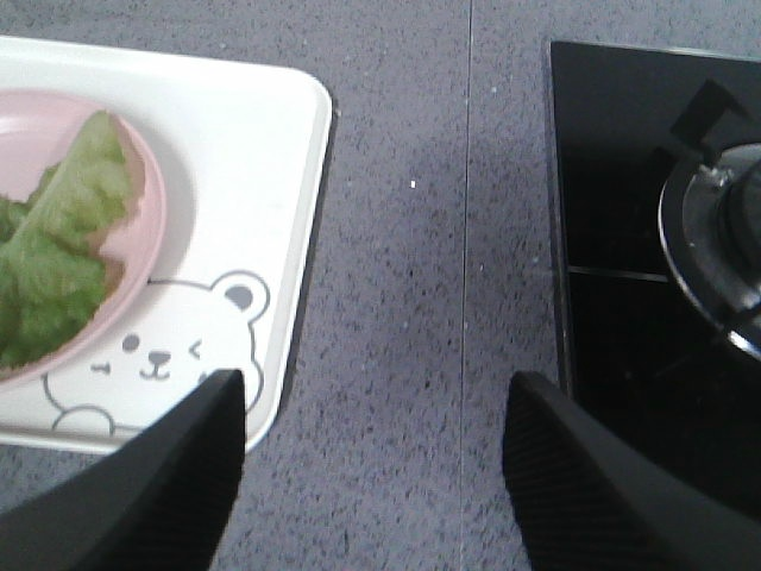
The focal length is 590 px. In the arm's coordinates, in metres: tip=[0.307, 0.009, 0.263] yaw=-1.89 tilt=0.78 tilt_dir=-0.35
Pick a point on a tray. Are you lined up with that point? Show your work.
Tray: pixel (236, 131)
Spot straight below the gripper: (358, 479)
Offset right in the picture ~ -0.086 m
Offset up in the picture ~ 0.220 m
Picture right, in the arm's axes = (cos(yaw), sin(yaw)) = (cos(-1.89), sin(-1.89)) = (-0.314, -0.949)
Picture up, in the arm's axes = (-sin(yaw), cos(yaw)) = (0.949, -0.314)
Move = offset right * picture right + offset up * picture up = -0.086 * (-0.314, -0.949) + 0.220 * (0.949, -0.314) = (0.236, 0.013) m
Goal = tip + move = (0.307, 0.009) + (0.236, 0.013) = (0.543, 0.022) m
Length of the move = sqrt(0.236**2 + 0.013**2) = 0.236 m
Lined up (within 0.02 m)? 0.236 >= 0.02, so no
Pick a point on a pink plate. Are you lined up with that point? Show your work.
Pink plate: pixel (41, 121)
Spot straight below the gripper: (358, 479)
Offset right in the picture ~ -0.203 m
Offset up in the picture ~ 0.209 m
Picture right, in the arm's axes = (cos(yaw), sin(yaw)) = (cos(-1.89), sin(-1.89)) = (-0.314, -0.949)
Picture up, in the arm's axes = (-sin(yaw), cos(yaw)) = (0.949, -0.314)
Move = offset right * picture right + offset up * picture up = -0.203 * (-0.314, -0.949) + 0.209 * (0.949, -0.314) = (0.262, 0.127) m
Goal = tip + move = (0.307, 0.009) + (0.262, 0.127) = (0.569, 0.136) m
Length of the move = sqrt(0.262**2 + 0.127**2) = 0.291 m
Lined up (within 0.02 m)? 0.291 >= 0.02, so no
